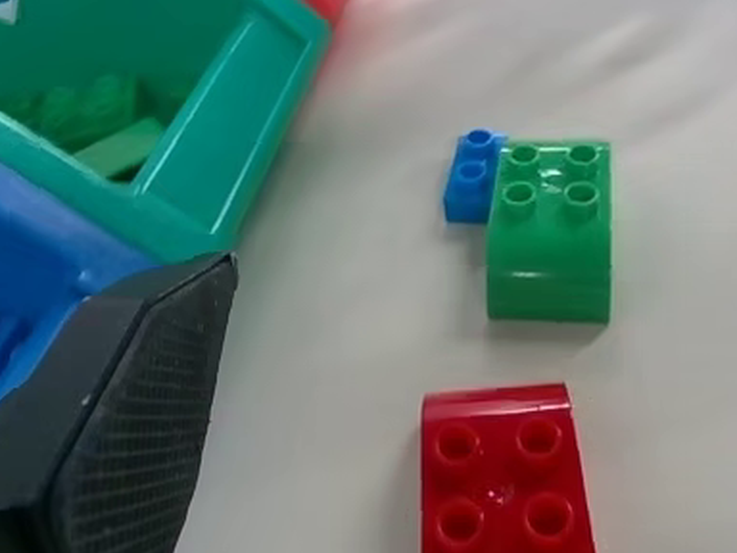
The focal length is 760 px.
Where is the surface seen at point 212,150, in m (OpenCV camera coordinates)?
(-0.042, -0.035, 0.211)

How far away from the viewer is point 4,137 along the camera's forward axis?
17.0cm

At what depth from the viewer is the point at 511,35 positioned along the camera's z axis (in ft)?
0.97

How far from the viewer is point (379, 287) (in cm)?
21.9

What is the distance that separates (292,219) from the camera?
24.4cm

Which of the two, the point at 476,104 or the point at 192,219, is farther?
the point at 476,104

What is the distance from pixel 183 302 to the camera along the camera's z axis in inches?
3.35

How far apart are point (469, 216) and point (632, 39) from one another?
115 mm

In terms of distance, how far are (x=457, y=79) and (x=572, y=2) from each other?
69 millimetres

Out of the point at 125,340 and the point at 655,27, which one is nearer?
the point at 125,340

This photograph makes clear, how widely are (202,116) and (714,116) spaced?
0.16 metres

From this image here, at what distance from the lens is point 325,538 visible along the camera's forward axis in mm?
172

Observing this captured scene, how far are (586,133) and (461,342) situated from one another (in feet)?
0.30

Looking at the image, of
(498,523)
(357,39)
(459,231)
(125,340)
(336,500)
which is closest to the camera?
(125,340)

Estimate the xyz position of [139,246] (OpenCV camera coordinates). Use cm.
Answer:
(-5.3, -0.7, 18.0)

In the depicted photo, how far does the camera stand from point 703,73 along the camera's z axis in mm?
256

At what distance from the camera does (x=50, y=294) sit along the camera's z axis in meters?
0.18

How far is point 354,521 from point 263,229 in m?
0.10

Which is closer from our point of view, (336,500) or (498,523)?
(498,523)

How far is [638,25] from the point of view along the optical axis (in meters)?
0.28

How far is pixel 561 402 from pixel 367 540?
5.3 cm

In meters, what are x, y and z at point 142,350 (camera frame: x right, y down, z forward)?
(-0.021, 0.007, 0.074)

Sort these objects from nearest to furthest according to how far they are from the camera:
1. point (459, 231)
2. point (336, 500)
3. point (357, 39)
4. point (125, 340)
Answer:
point (125, 340) → point (336, 500) → point (459, 231) → point (357, 39)
